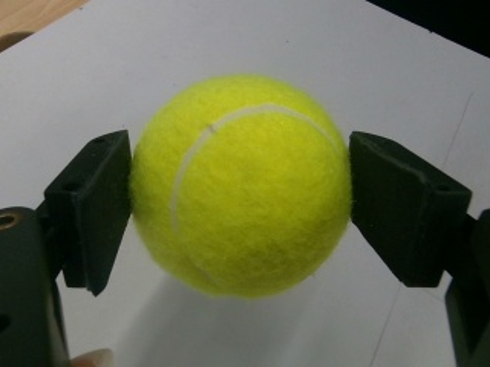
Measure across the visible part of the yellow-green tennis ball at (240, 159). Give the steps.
Physical size: about 5.2 cm
Endpoints: (240, 75), (240, 295)
Size in pixels = 295 - 75 = 220 px
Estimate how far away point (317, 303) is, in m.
0.174
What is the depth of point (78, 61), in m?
0.239
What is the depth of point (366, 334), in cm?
16.9
